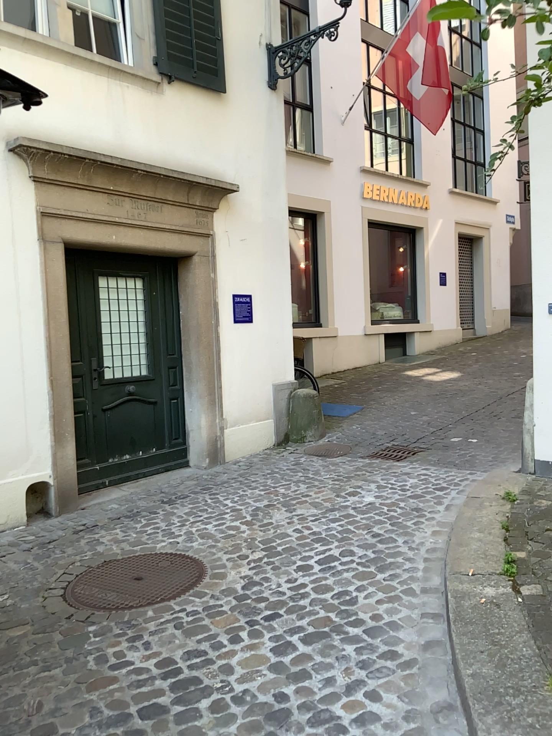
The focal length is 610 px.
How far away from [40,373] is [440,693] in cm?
330

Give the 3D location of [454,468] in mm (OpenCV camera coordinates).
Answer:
(1378, 800, 4770)

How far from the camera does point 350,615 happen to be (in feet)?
8.82

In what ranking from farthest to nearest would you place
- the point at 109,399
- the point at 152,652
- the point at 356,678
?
the point at 109,399, the point at 152,652, the point at 356,678

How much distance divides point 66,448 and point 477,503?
2.88 metres

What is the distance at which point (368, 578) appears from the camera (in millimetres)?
3039

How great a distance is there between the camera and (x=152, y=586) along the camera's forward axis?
310 cm

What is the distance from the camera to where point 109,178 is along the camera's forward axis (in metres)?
4.71

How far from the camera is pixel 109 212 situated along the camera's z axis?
4.72 metres

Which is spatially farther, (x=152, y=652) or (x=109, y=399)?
(x=109, y=399)

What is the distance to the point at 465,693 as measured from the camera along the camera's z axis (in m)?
2.00

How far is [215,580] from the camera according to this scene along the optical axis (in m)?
3.15

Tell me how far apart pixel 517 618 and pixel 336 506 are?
185cm

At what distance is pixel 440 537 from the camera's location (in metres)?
3.44

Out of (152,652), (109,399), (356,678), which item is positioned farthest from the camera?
(109,399)

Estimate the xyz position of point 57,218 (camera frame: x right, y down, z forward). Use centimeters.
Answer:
(-159, -107, 443)

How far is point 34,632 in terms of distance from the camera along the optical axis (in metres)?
2.72

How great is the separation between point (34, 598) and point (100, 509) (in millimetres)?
1411

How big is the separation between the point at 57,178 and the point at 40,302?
907 millimetres

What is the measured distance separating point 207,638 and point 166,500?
83.7 inches

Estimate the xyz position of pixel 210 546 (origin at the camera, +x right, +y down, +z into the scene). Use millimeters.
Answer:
(-400, 1072, 3643)
